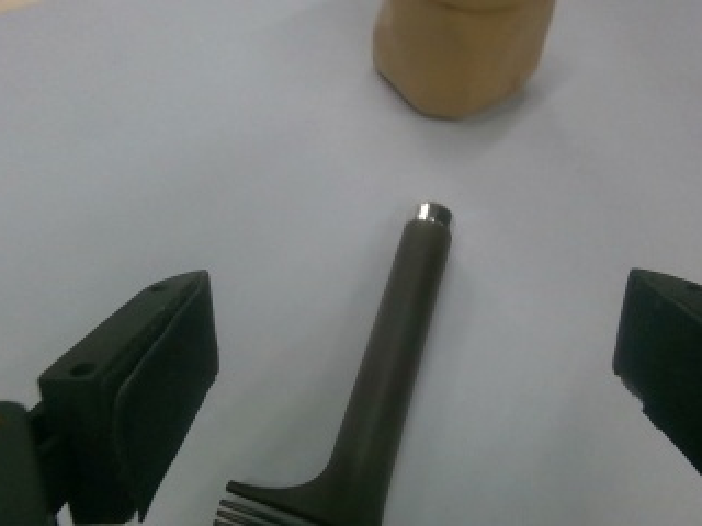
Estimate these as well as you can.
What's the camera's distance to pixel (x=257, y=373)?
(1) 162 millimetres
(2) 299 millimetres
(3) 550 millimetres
1
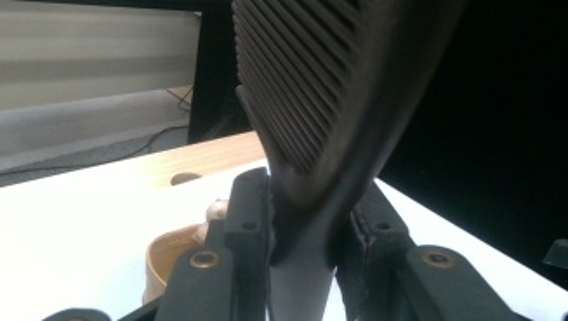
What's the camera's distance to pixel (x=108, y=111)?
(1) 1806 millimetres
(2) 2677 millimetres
1
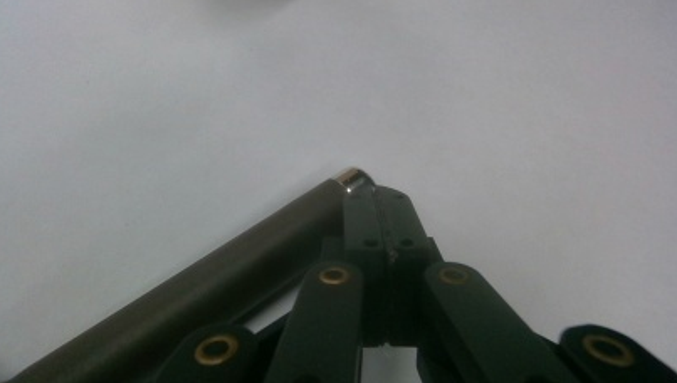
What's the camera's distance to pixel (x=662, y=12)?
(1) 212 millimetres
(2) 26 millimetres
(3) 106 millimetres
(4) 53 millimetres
1
